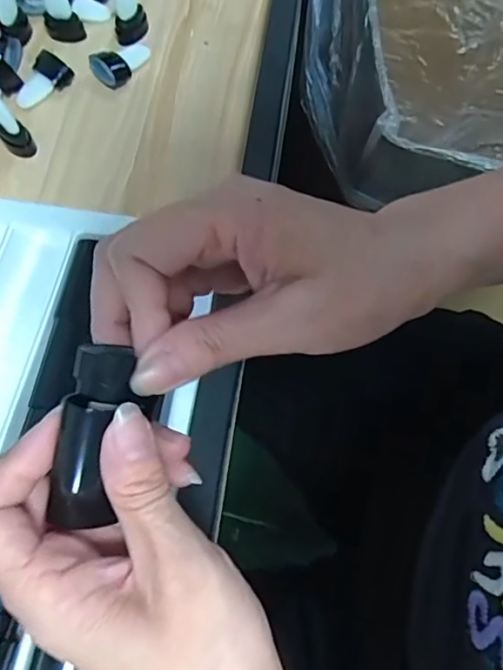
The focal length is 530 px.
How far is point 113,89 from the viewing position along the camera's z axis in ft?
1.416

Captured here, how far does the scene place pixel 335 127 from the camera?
22.80 inches

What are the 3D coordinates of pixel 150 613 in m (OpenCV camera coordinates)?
(-0.032, 0.088, 0.167)

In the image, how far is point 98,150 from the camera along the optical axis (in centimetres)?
41.1

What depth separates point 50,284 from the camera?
14.10 inches

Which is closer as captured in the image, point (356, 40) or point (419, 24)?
point (356, 40)

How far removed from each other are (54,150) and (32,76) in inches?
2.69

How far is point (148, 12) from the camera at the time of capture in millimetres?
469

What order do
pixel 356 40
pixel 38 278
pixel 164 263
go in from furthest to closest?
pixel 356 40, pixel 38 278, pixel 164 263

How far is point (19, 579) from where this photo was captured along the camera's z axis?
0.541 ft

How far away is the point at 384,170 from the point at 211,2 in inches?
8.77

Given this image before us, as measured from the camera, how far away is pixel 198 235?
18.1 centimetres

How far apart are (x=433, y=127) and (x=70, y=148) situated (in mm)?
655

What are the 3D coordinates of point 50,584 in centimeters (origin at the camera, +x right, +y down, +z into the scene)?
(-6.3, 7.8, 16.5)

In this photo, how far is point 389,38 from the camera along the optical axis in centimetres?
76.8

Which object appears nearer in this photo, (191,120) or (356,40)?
(191,120)

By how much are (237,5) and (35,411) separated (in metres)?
0.389

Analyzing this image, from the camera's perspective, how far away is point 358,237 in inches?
7.51

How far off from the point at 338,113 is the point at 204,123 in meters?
0.224

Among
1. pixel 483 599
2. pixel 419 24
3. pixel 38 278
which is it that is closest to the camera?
pixel 483 599

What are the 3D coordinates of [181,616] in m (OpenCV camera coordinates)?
(-0.022, 0.087, 0.164)

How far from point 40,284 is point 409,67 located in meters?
0.672

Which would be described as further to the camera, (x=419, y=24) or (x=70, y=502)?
(x=419, y=24)
